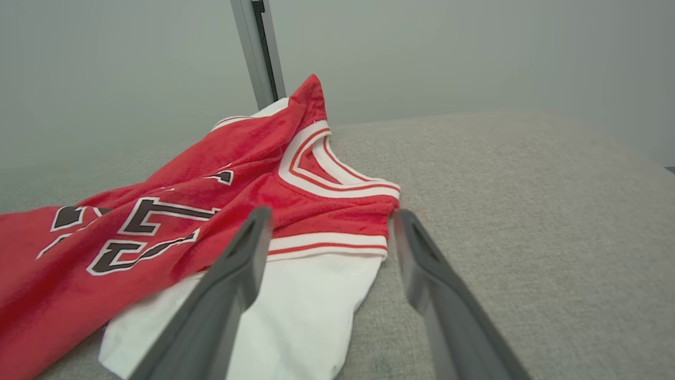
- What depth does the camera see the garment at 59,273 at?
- Somewhere near 16.9 cm.
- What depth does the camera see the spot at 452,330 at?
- Somewhere near 6.7 cm.
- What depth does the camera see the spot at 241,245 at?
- Somewhere near 9.0 cm.
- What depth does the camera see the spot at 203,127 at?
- Somewhere near 68.1 cm.
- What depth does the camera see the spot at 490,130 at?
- Somewhere near 34.1 cm.
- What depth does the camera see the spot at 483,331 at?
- Somewhere near 6.5 cm.
